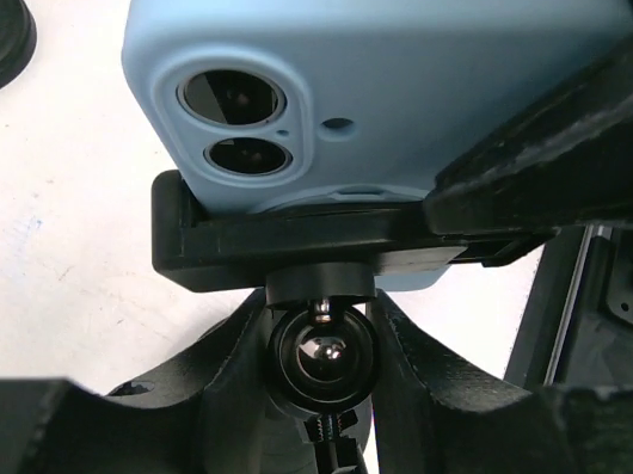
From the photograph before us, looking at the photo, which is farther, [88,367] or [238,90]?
[88,367]

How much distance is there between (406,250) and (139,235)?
22.4 centimetres

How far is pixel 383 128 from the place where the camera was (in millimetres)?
83

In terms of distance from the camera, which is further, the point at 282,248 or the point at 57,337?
the point at 57,337

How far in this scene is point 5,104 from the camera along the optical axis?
1.004 ft

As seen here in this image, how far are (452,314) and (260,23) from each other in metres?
0.278

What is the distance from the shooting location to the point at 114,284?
0.276 m

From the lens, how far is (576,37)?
64mm

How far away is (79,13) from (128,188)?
14.9 centimetres

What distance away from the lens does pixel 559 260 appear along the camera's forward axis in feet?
1.127

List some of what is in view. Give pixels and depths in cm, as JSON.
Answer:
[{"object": "stand", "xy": [288, 244], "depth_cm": 10.3}, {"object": "phone", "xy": [382, 71], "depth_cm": 7.0}]

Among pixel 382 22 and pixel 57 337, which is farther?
pixel 57 337

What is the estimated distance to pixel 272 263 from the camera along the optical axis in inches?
4.24

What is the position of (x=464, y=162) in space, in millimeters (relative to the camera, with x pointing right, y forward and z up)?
(26, 83, 13)

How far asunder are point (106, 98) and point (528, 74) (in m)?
0.315

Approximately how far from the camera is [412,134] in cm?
8.4

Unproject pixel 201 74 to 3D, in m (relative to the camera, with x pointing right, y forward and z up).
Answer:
(-0.017, 0.070, 0.024)

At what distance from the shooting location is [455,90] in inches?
2.88
